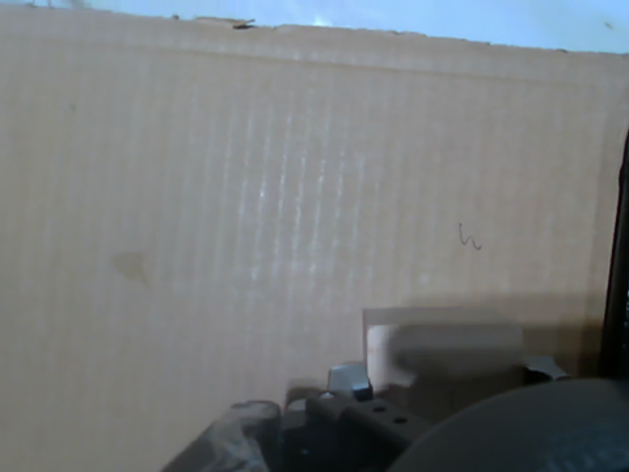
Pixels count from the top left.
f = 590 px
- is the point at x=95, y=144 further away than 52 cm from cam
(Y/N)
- N
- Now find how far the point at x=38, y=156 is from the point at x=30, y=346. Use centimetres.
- about 7.9 cm
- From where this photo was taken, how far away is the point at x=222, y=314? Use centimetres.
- about 24.6 cm
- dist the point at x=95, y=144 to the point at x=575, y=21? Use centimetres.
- about 20.5 cm
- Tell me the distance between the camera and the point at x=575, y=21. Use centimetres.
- about 24.2 cm
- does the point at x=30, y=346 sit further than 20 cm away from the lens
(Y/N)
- Y
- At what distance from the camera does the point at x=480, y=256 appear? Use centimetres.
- about 24.0 cm
